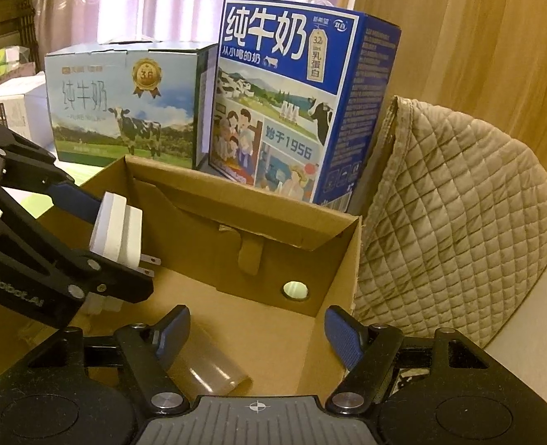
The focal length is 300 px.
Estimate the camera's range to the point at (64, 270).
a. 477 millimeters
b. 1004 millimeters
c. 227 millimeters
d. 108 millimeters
d
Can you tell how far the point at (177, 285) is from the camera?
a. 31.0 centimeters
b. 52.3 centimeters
a
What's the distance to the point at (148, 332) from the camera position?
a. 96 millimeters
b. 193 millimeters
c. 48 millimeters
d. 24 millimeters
a
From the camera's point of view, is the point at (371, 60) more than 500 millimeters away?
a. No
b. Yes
a
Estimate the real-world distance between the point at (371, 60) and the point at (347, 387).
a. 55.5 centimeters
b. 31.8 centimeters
b
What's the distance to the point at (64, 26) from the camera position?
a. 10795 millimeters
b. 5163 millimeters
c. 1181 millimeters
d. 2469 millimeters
c
